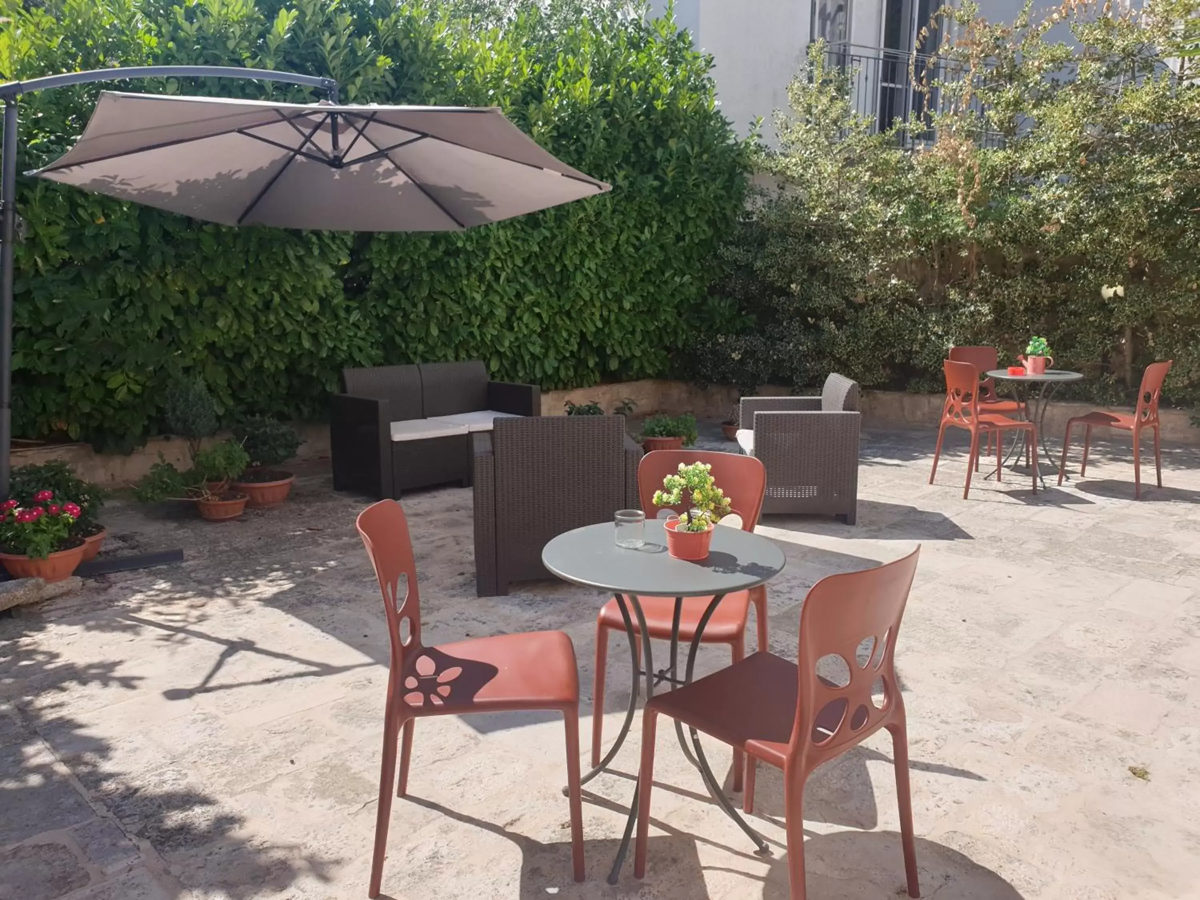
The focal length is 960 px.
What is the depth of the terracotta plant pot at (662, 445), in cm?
817.2
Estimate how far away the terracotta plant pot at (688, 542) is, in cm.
276.0
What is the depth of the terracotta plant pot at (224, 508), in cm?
641.0
